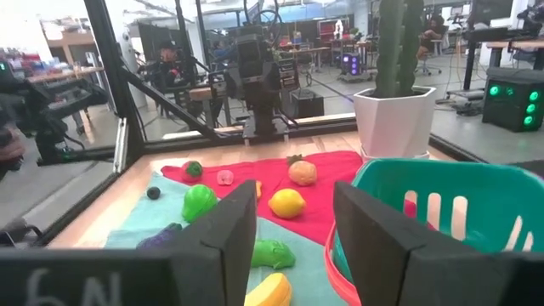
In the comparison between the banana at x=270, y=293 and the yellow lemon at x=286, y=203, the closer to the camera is the banana.
